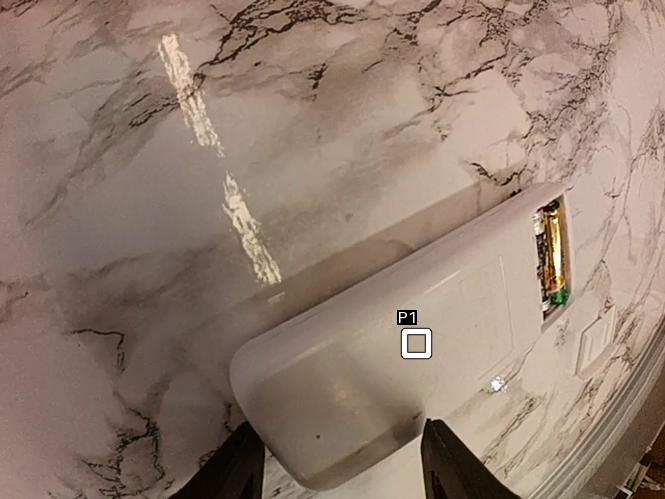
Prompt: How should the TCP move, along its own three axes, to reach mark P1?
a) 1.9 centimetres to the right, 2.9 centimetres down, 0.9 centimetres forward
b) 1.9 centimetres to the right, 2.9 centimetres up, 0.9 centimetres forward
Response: b

